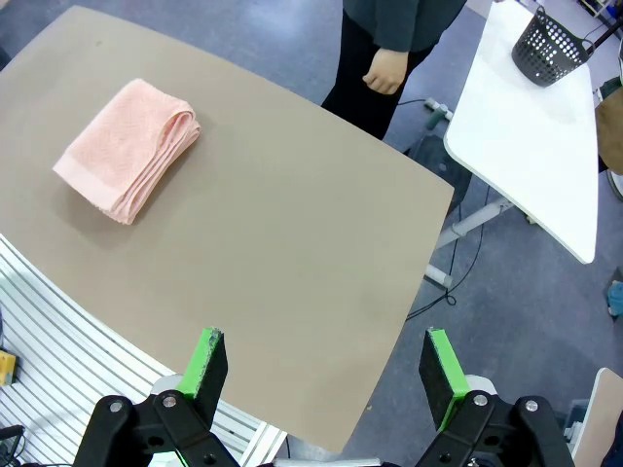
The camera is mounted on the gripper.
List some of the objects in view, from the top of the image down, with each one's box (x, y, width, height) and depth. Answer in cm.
1. white table: [437, 0, 161, 264]; 86.9 cm
2. black plastic basket: [512, 6, 81, 81]; 82.6 cm
3. pink folded towel: [54, 79, 147, 146]; 54.6 cm
4. white table: [0, 235, 286, 232]; 61.1 cm

